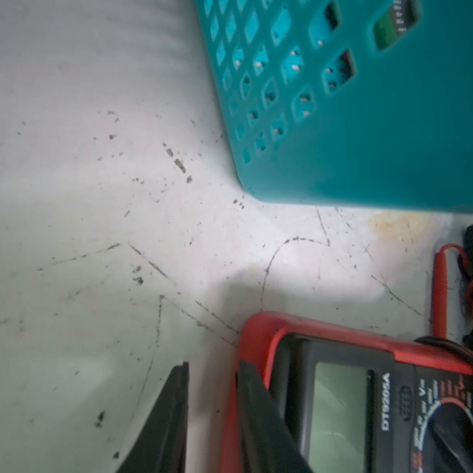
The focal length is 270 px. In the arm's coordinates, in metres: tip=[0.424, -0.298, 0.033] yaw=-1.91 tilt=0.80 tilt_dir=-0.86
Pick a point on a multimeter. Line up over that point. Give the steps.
Multimeter: pixel (377, 401)
Where the gripper would land: (195, 368)
Gap right in the picture: about 0.068 m
Gap up in the picture: about -0.012 m
Picture right, in the arm's axes = (cos(yaw), sin(yaw)) = (cos(-1.91), sin(-1.91)) = (-0.333, -0.943)
Picture up, in the arm's axes = (-sin(yaw), cos(yaw)) = (0.943, -0.333)
Move = gap right * picture right + gap up * picture up = 0.068 * (-0.333, -0.943) + (-0.012) * (0.943, -0.333) = (-0.034, -0.060) m
Target = tip + move = (0.424, -0.298) + (-0.034, -0.060) = (0.390, -0.358) m
Length of the move = sqrt((-0.034)^2 + (-0.060)^2) = 0.069 m
Lined up before the move (within 0.02 m)? 0.069 >= 0.02, so no
